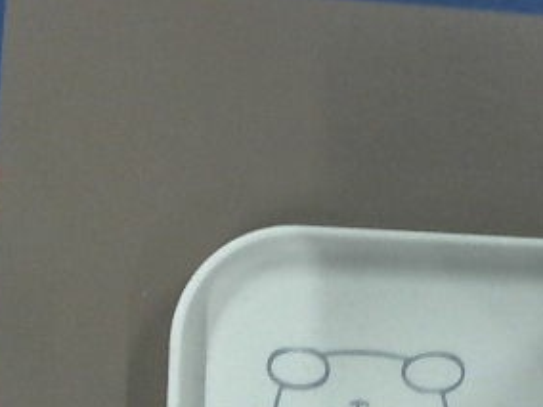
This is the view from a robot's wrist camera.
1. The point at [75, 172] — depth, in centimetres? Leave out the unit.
26.0
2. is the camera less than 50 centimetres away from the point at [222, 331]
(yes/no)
Yes
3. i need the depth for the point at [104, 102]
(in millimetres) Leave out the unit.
264
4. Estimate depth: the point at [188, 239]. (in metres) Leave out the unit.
0.264
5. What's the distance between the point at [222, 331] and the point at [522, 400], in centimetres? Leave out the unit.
9.5
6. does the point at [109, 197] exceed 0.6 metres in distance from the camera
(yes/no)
No
